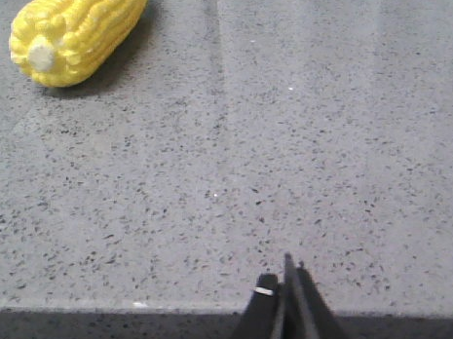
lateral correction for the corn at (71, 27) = left
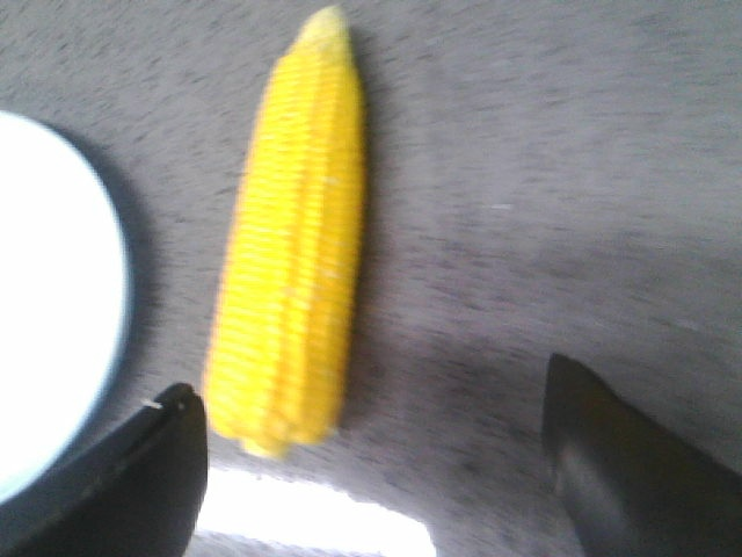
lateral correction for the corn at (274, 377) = left
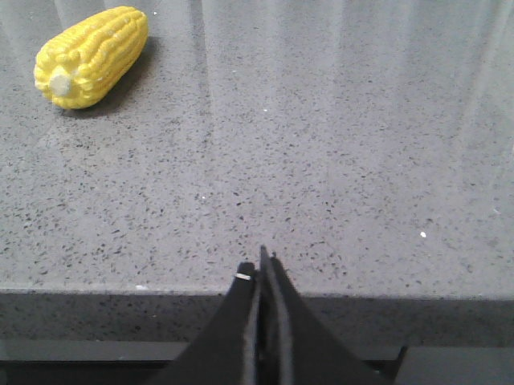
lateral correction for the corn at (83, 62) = left
